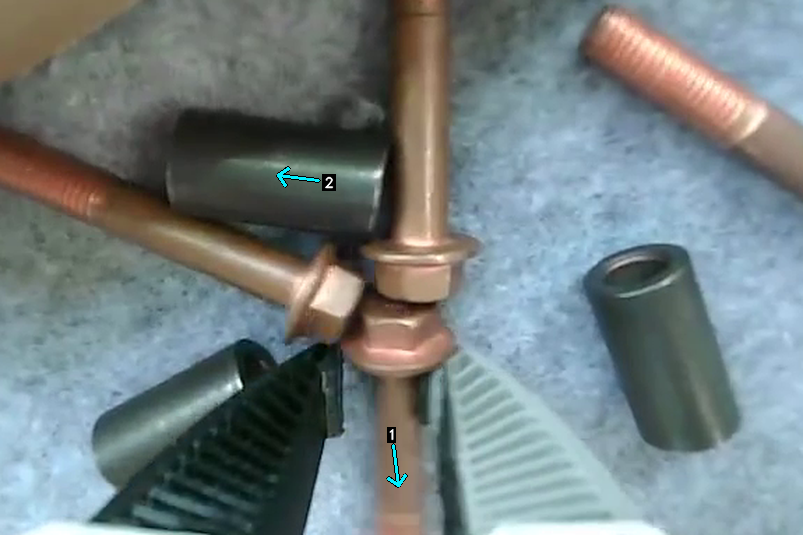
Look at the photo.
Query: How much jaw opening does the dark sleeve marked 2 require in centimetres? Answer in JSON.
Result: {"answer_cm": 1.6}
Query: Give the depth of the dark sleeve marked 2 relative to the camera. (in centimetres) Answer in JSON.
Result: {"answer_cm": 9.0}
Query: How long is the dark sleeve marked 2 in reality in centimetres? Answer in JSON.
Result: {"answer_cm": 3.2}
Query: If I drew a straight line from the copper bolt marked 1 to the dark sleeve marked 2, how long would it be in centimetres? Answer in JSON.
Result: {"answer_cm": 6.2}
